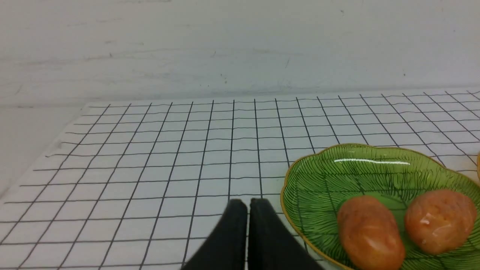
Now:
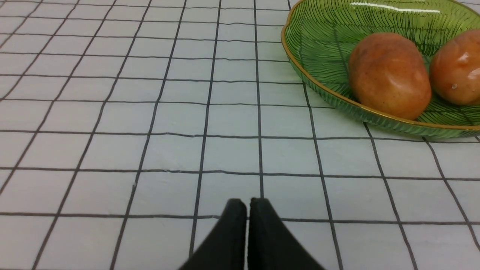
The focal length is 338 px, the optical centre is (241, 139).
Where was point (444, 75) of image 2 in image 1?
[415, 231]
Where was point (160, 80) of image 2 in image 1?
[185, 240]
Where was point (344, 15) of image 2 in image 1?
[331, 167]
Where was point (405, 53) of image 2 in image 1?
[378, 219]
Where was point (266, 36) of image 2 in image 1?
[270, 188]
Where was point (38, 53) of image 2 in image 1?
[87, 220]
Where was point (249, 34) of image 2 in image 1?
[255, 187]
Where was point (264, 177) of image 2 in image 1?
out of view
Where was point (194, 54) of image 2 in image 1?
[212, 211]
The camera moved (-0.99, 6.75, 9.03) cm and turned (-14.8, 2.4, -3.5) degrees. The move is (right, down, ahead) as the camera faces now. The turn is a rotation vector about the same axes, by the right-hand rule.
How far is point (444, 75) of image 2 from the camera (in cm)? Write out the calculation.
Same point in image 1: (415, 231)
Lens distortion: small
Corrected for the turn = (415, 231) rotated by (14.8, -2.4, 3.5) degrees = (388, 150)
Parallax in y = 150 - 75 = 75 px
Pixels from centre = 150 - 139 = 11 px
Depth = (focal length * move down - pixels from centre * move ahead) / parallax = (338 * 6.75 - 11 * 9.03) / 75 = (2281.5 - 99.33) / 75 = 2182.17 / 75 = 29.1 cm
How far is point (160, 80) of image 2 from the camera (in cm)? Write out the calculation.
Same point in image 1: (185, 240)
Lens distortion: small
Corrected for the turn = (185, 240) rotated by (14.8, -2.4, 3.5) degrees = (170, 146)
Parallax in y = 146 - 80 = 66 px
Pixels from centre = 146 - 139 = 7 px
Depth = (focal length * move down - pixels from centre * move ahead) / parallax = (338 * 6.75 - 7 * 9.03) / 66 = (2281.5 - 63.21) / 66 = 2218.29 / 66 = 33.6 cm
